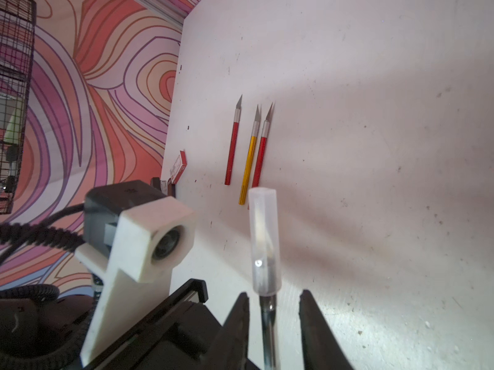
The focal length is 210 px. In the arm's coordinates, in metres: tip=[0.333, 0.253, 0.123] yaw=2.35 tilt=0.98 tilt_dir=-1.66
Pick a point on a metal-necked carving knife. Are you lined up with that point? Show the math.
Metal-necked carving knife: pixel (269, 323)
Going straight down, the gripper lands at: (277, 302)
Error right in the picture ≈ -0.003 m
Error up in the picture ≈ -0.009 m
Picture right, in the arm's axes = (cos(yaw), sin(yaw)) = (cos(2.35), sin(2.35)) = (-0.703, 0.711)
Picture up, in the arm's axes = (-sin(yaw), cos(yaw)) = (-0.711, -0.703)
Move = error right × picture right + error up × picture up = -0.003 × (-0.703, 0.711) + (-0.009) × (-0.711, -0.703) = (0.009, 0.004) m
Goal = tip + move = (0.333, 0.253) + (0.009, 0.004) = (0.342, 0.257) m
Length of the move = √(0.009² + 0.004²) = 0.010 m
Lined up (within 0.02 m)? 0.010 < 0.02, so yes
